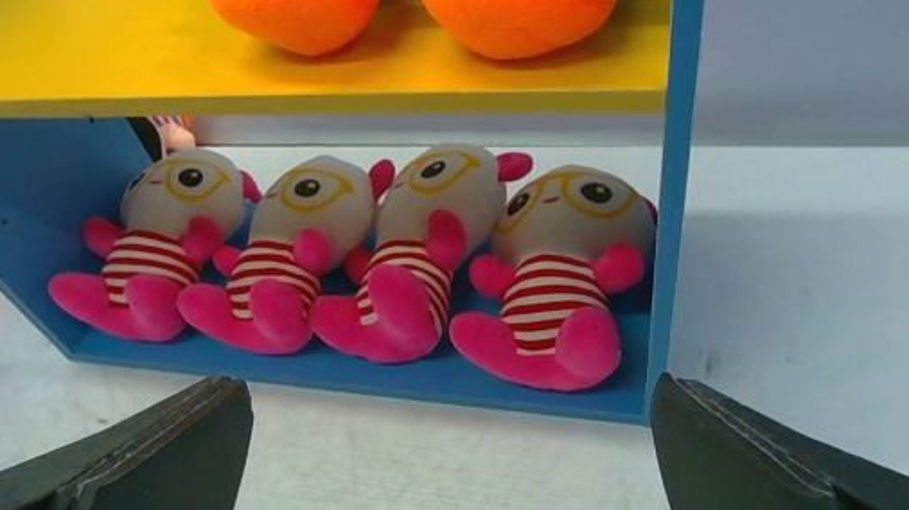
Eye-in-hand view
If this photo were flipped horizontally, which side would the plush toy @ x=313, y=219 be on, right or left?
right
Which half of the photo could you skip when looking for the plush toy, right or left?
right
